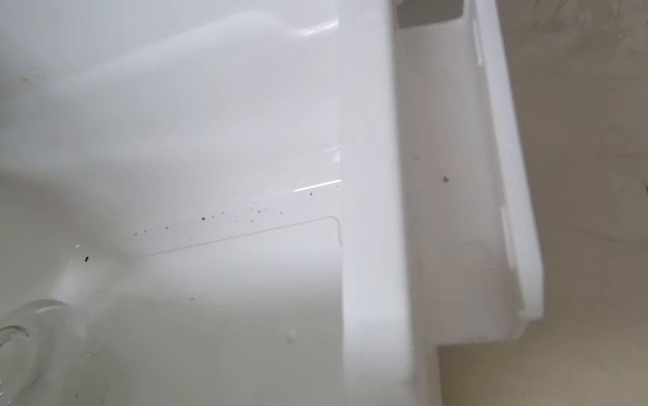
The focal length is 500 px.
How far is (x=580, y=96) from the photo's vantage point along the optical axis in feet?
0.930

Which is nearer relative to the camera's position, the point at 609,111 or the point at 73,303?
the point at 609,111

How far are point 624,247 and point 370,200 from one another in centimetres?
19.1

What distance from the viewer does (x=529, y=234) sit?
11.7 centimetres

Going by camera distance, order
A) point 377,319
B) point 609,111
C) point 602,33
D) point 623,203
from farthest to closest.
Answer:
point 602,33 > point 609,111 > point 623,203 > point 377,319

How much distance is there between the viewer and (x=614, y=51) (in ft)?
0.942

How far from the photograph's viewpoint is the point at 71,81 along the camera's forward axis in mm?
261

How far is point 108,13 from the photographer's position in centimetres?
22.6

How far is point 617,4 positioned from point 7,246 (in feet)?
1.387

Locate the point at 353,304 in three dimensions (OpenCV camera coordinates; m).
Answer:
(0.006, 0.019, 0.098)

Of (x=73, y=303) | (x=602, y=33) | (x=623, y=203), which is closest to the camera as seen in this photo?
(x=623, y=203)

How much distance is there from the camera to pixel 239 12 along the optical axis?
0.222 meters

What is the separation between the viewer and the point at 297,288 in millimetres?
300

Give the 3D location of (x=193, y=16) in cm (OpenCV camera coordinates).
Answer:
(-5.5, -7.3, 22.4)

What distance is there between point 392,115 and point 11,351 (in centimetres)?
25.8

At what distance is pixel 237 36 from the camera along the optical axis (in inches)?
9.12

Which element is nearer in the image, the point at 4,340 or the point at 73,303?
the point at 4,340

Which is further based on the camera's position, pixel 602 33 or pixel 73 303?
pixel 73 303

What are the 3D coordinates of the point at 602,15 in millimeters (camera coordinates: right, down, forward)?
(164, -101, 300)

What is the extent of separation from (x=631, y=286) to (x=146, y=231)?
1.013ft

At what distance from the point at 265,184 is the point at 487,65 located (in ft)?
0.670

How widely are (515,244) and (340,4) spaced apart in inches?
2.80

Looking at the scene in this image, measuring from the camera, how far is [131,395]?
1.034 feet
